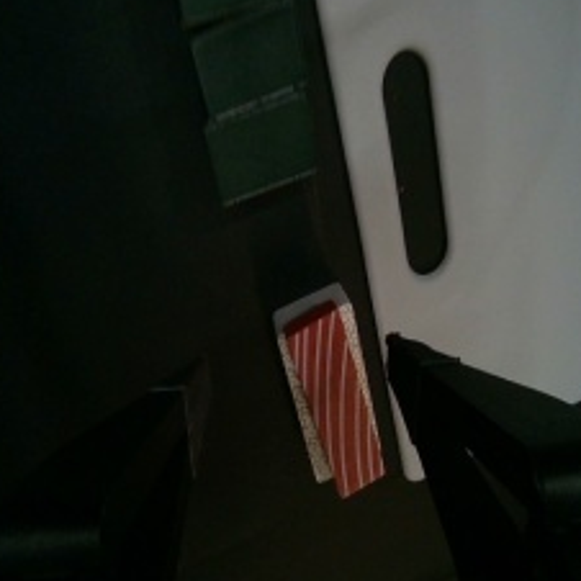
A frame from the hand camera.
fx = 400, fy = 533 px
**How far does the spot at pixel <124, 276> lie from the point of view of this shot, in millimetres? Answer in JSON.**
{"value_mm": 176}

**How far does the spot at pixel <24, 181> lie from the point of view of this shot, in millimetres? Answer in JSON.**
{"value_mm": 162}

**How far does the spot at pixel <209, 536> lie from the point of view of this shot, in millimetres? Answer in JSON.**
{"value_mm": 219}

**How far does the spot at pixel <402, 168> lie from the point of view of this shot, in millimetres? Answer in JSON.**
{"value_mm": 174}

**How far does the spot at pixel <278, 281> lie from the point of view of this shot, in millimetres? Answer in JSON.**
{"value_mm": 182}

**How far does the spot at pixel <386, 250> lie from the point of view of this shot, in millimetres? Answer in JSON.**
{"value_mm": 184}

